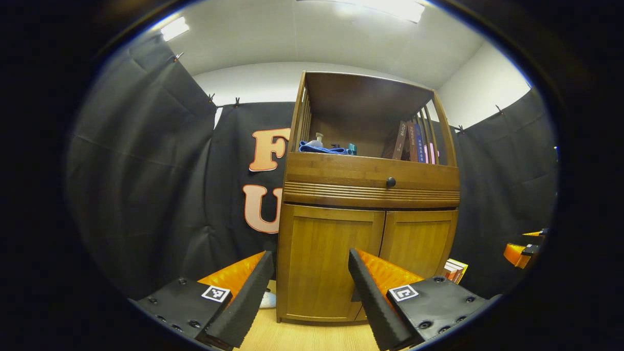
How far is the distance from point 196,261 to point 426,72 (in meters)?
3.670

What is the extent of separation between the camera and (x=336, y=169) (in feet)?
1.473

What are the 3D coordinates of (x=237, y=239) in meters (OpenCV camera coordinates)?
(-0.503, 0.491, 0.952)

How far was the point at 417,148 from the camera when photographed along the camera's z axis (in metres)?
0.684

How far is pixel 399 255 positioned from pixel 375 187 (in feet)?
0.840

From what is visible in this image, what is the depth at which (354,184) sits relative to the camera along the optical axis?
434mm

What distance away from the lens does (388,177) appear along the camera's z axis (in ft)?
1.421

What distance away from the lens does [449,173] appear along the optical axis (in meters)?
0.418

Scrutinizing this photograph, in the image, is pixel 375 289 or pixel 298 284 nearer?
pixel 375 289

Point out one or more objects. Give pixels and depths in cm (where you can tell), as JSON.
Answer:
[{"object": "blue cloth", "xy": [322, 149]}, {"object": "wooden shoe cabinet", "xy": [370, 193], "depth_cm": 42.4}]

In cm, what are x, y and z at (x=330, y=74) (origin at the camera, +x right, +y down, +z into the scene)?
(8.2, -50.4, 59.6)

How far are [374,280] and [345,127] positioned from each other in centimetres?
95.0

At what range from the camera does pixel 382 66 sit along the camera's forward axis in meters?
1.635

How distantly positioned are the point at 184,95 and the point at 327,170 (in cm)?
96.7

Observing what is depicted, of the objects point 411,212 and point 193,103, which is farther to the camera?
point 193,103

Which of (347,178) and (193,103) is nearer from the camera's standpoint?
(347,178)

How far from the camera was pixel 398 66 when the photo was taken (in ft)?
5.463

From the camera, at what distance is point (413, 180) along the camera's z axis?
42.4cm
